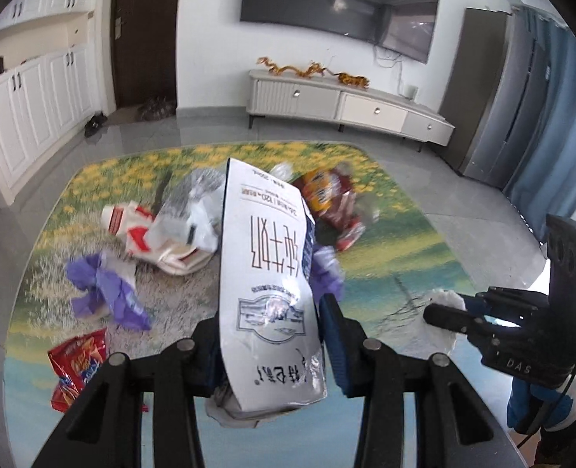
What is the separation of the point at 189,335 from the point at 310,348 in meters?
0.127

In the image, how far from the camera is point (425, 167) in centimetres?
164.4

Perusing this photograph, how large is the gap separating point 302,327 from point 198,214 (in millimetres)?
147

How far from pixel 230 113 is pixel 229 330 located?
6.520 feet

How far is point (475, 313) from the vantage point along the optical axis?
144mm

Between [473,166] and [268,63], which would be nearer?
[268,63]

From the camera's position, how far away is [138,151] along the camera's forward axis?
1.244m

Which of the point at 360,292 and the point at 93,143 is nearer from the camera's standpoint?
the point at 360,292

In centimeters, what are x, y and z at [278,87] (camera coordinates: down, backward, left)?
(-97.4, -137.3, 5.4)

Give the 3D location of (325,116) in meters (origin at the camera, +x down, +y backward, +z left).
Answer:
(-0.855, -1.579, -0.277)

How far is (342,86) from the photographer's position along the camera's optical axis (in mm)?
1445

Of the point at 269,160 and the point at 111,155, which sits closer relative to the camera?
the point at 269,160

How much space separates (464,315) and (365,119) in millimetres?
1815

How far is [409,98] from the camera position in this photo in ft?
5.678

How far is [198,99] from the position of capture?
5.279ft

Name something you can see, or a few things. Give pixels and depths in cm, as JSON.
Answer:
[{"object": "white milk carton", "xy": [267, 282], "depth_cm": 9.4}]

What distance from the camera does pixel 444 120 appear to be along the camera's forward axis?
1.654 metres

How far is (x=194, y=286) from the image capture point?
20.6cm
